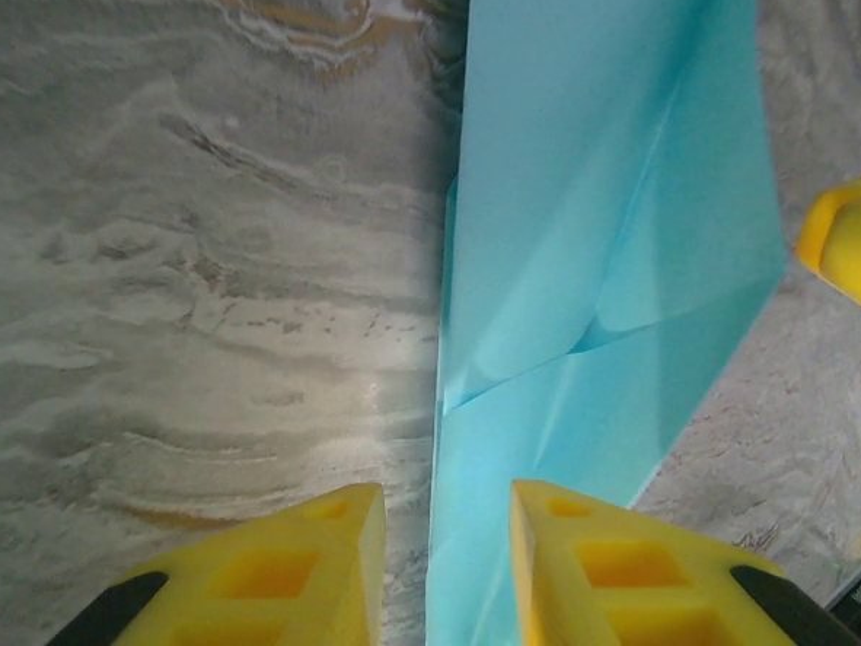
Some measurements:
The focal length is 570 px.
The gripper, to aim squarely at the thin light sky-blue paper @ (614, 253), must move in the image up.
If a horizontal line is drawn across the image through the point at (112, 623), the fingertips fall above it.
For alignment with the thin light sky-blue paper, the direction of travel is right.
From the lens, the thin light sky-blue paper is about 5 inches away.
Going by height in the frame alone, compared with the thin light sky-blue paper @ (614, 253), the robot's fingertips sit lower.
